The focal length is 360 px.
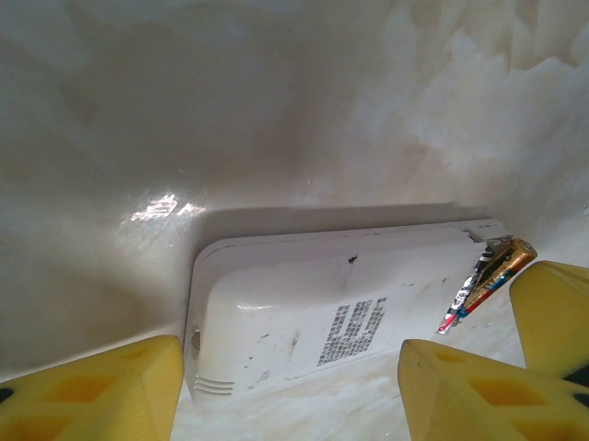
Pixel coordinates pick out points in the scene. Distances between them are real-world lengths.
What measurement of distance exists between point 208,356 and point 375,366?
0.359ft

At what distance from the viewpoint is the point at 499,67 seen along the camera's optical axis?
0.345ft

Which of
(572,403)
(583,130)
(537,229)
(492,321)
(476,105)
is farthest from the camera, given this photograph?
(492,321)

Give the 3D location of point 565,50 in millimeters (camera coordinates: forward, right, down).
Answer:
(114, 88, -55)

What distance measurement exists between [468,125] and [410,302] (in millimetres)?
59

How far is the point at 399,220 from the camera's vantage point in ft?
0.40

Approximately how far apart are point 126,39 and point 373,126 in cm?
6.1

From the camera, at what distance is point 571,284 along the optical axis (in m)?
0.12

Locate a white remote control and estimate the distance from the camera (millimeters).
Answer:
[322,308], 98 millimeters

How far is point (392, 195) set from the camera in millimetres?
114

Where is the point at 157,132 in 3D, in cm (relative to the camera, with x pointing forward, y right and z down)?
(7.2, -2.6, -1.8)

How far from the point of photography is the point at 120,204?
7.6cm

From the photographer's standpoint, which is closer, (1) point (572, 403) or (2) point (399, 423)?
(1) point (572, 403)

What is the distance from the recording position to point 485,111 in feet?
0.37

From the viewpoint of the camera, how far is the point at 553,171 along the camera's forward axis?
153 mm

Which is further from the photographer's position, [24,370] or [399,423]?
[399,423]

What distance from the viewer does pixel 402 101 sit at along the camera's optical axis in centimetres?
9.6
